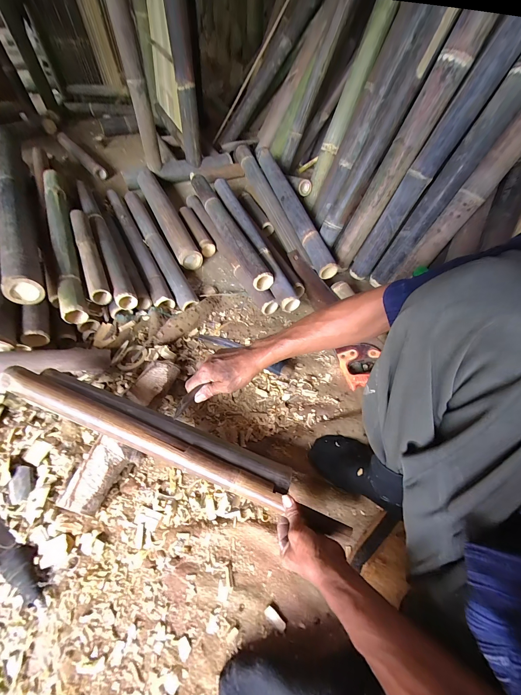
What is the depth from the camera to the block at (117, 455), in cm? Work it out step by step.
Opposite edges: (175, 363), (74, 513)
Actual size across the view ≈ 38.9 cm
Apparent size = √((175 - 74)² + (513 - 363)²) = 181 px
Focal length ≈ 270 px
Depth = focal length × actual size / apparent size = 270 × 38.9 / 181 = 58.0 cm
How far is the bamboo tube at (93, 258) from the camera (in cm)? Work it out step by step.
Opposite edges: (78, 209), (102, 306)
Actual size across the view ≈ 29.1 cm
Apparent size = √((102 - 78)² + (306 - 209)²) = 100 px
Depth = focal length × actual size / apparent size = 270 × 29.1 / 100 = 78.6 cm
